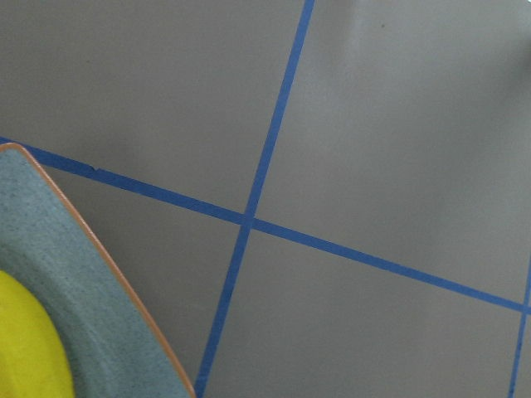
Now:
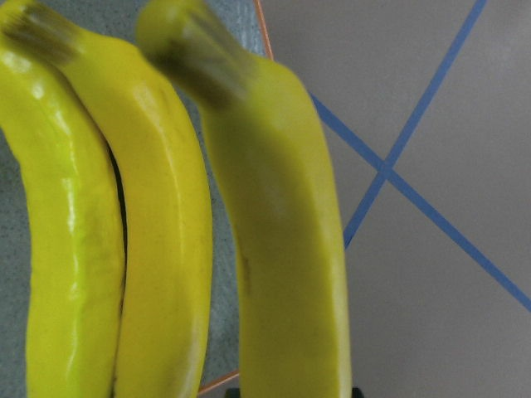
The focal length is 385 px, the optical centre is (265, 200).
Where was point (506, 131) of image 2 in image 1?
[353, 141]
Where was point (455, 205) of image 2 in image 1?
[323, 223]
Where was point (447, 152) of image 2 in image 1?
[301, 182]
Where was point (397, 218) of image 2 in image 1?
[272, 255]
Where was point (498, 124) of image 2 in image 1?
[343, 138]
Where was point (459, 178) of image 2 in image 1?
[320, 199]
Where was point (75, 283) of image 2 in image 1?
out of view
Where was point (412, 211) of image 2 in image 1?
[284, 244]
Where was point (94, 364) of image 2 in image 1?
out of view
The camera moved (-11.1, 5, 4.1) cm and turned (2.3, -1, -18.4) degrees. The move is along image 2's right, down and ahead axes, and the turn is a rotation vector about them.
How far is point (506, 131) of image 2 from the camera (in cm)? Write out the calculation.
In image 1: (353, 141)
Lens distortion: small
Corrected for the turn = (353, 141) rotated by (-2.3, 1, 18.4) degrees = (371, 188)
Shift in x = 371 - 506 = -135 px
Pixels from centre = 371 - 265 = 106 px
Depth = (focal length · move right - pixels from centre · move ahead) / shift = (385 · (-11.1) - 106 · 4.1) / (-135) = (-4273.5 - 434.6) / (-135) = -4708.1 / (-135) = 34.9 cm
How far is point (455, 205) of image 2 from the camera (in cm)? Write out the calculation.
In image 1: (323, 223)
Lens distortion: small
Corrected for the turn = (323, 223) rotated by (-2.3, 1, 18.4) degrees = (317, 257)
Shift in x = 317 - 455 = -138 px
Pixels from centre = 317 - 265 = 52 px
Depth = (focal length · move right - pixels from centre · move ahead) / shift = (385 · (-11.1) - 52 · 4.1) / (-138) = (-4273.5 - 213.2) / (-138) = -4486.7 / (-138) = 32.5 cm
